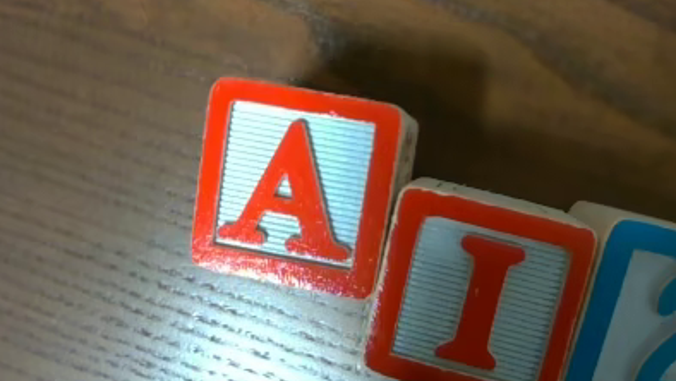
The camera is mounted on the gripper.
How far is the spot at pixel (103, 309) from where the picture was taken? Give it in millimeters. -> Around 128 millimeters.
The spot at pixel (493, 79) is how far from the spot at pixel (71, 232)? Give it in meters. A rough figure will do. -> Roughly 0.10 meters in a straight line.
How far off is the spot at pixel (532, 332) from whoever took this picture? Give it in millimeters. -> Close to 77 millimeters.
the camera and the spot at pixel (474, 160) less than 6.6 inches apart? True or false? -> True.
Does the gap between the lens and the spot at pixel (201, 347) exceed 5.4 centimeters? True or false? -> True.
